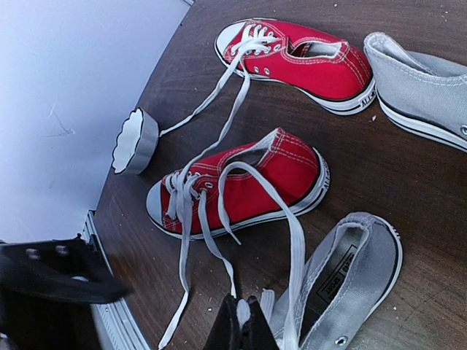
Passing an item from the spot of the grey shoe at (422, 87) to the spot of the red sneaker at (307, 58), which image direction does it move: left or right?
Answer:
Left
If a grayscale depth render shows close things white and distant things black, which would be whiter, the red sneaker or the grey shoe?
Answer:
The grey shoe
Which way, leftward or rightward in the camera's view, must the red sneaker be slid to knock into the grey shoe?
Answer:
Rightward
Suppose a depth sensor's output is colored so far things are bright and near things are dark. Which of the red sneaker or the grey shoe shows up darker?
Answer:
The grey shoe
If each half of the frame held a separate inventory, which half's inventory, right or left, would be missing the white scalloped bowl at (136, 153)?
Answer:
Right
